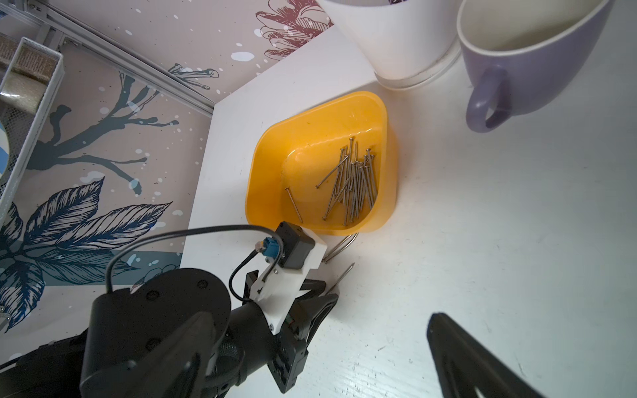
[request] Estimate the distance between the fingertips and the mug seen at <507, 67>. Measure in cm.
[reply] 19.6
